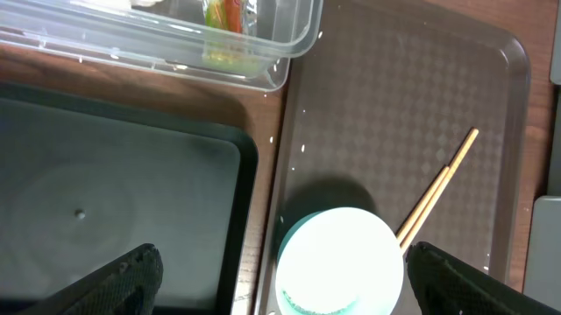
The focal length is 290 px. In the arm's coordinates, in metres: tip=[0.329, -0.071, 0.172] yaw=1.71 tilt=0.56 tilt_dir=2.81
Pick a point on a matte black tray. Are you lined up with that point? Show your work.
Matte black tray: at (409, 74)
Where the gripper would land: (229, 199)
Gap right in the image ≈ 0.196 m
Gap up in the image ≈ 0.136 m
Image right, in the arm's axes = (cos(yaw), sin(yaw)) = (cos(1.71), sin(1.71)) = (-0.139, 0.990)
Image up, in the arm's axes = (-sin(yaw), cos(yaw)) = (-0.990, -0.139)
Move = gap right × image right + gap up × image up = 0.196 × (-0.139, 0.990) + 0.136 × (-0.990, -0.139) = (-0.162, 0.175) m
Goal = tip + move = (0.329, -0.071) + (-0.162, 0.175) = (0.167, 0.104) m
Length of the move = √((-0.162)² + 0.175²) = 0.238 m
Lined up (within 0.02 m)? 0.238 ≥ 0.02, so no
